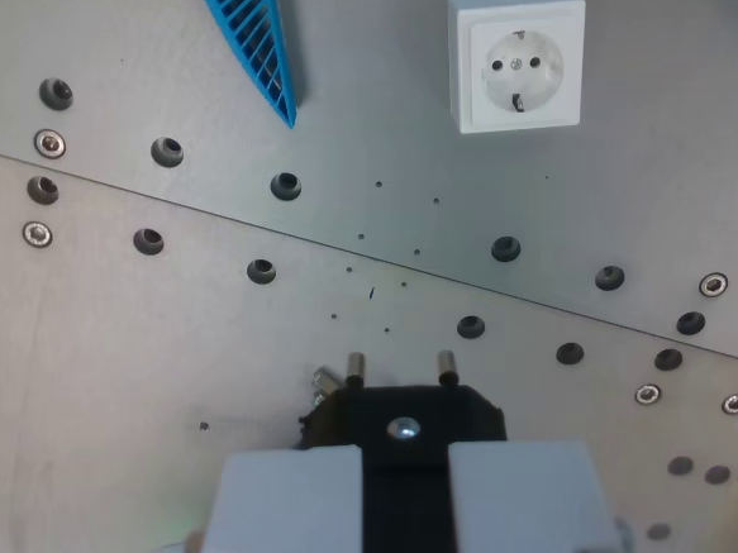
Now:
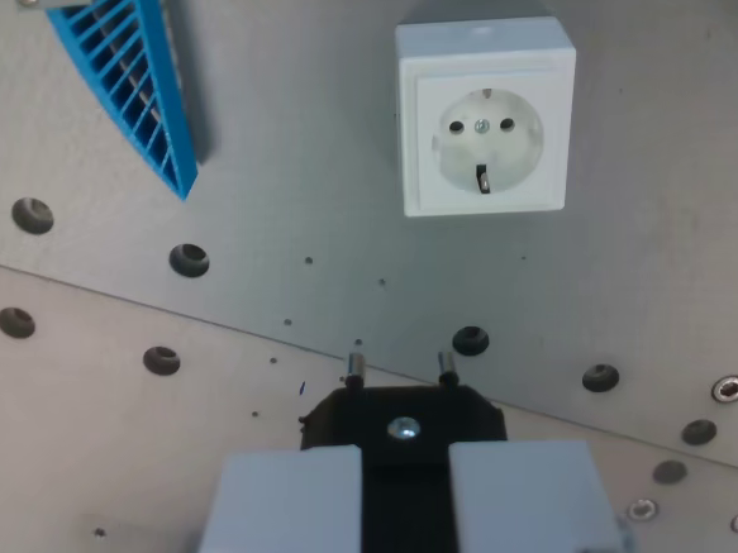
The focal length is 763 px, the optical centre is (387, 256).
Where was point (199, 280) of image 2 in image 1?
[293, 202]
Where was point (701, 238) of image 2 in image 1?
[685, 157]
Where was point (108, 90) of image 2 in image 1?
[240, 44]
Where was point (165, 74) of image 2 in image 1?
[279, 32]
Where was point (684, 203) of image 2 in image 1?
[670, 128]
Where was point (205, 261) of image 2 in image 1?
[298, 187]
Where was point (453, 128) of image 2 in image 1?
[495, 66]
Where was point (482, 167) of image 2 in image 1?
[517, 95]
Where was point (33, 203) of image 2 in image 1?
[168, 141]
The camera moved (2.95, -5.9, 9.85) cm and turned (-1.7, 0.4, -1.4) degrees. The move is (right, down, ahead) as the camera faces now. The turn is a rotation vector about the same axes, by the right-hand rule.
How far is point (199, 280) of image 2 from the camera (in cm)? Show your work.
Same point in image 1: (293, 202)
Lens distortion: small
With the camera's turn undone = (293, 202) rotated by (1.7, -0.4, 1.4) degrees = (289, 177)
Shift in y = 177 − 280 = -103 px
Pixels from centre = 177 − 256 = -79 px
Depth = (focal length × move down − pixels from centre × move ahead) ÷ shift = (763 × (-5.9) − (-79) × 9.85) ÷ (-103) = (-4501.7 − (-778.15)) ÷ (-103) = -3723.55 ÷ (-103) = 36.2 cm
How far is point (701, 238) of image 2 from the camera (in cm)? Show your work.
Same point in image 1: (685, 157)
Lens distortion: small
With the camera's turn undone = (685, 157) rotated by (1.7, -0.4, 1.4) degrees = (683, 141)
Shift in y = 141 − 238 = -97 px
Pixels from centre = 141 − 256 = -115 px
Depth = (focal length × move down − pixels from centre × move ahead) ÷ shift = (763 × (-5.9) − (-115) × 9.85) ÷ (-97) = (-4501.7 − (-1132.75)) ÷ (-97) = -3368.95 ÷ (-97) = 34.7 cm
